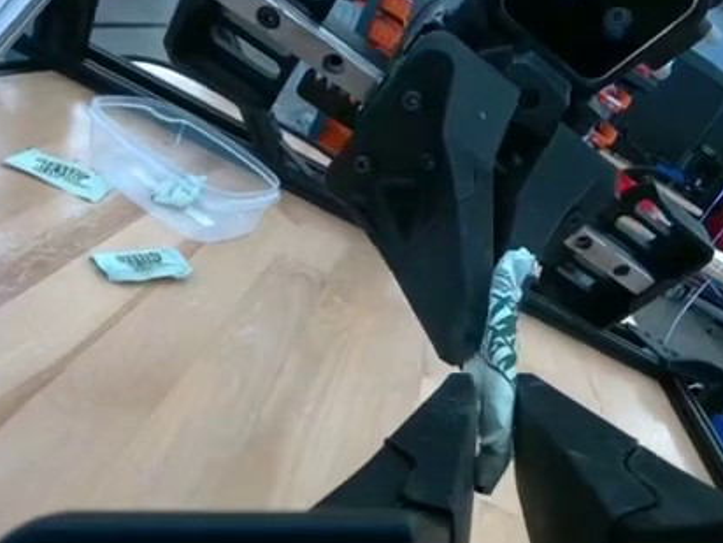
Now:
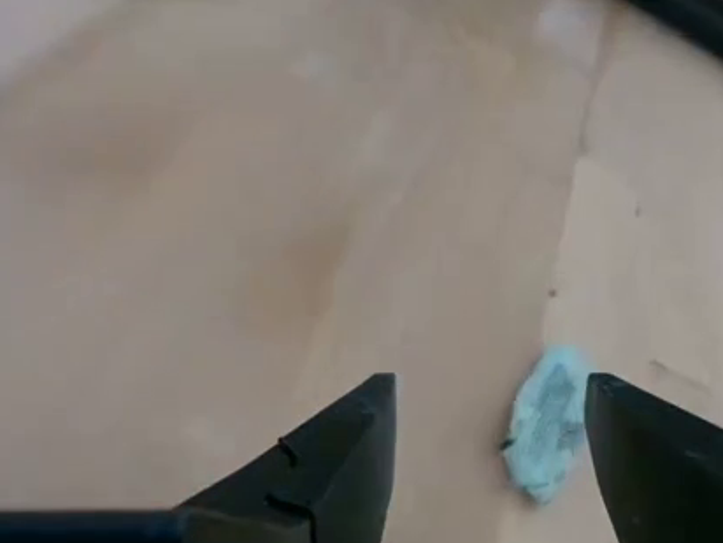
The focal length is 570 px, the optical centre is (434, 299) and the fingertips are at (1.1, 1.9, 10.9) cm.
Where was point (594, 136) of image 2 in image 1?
[431, 365]
